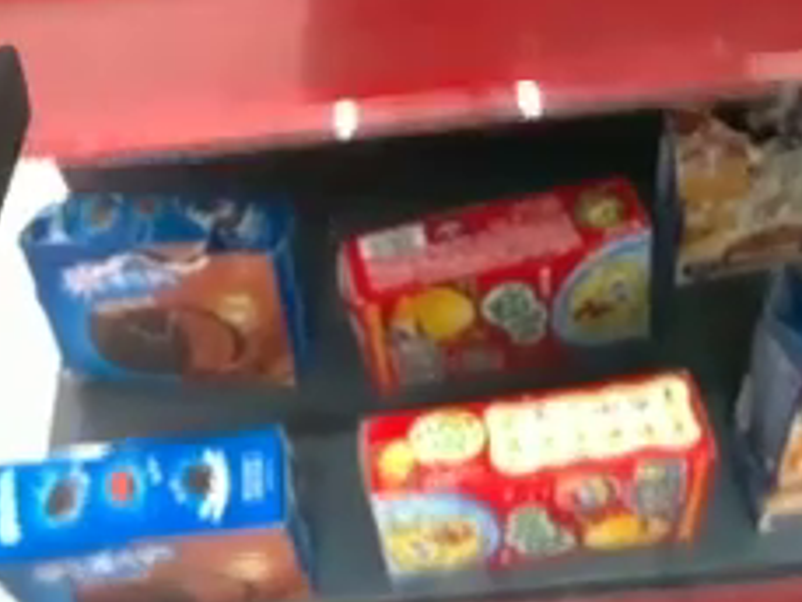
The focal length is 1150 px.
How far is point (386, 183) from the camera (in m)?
0.58
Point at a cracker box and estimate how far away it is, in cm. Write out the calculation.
Pixel: (513, 481)
Edges: (371, 501), (711, 452)
Apparent size = √((711 − 371)² + (501 − 452)²) = 344 px
Actual size ≈ 14.0 cm
Depth = focal length × actual size / apparent size = 1150 × 14.0 / 344 = 46.8 cm
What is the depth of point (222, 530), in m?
0.46
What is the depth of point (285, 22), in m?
0.23
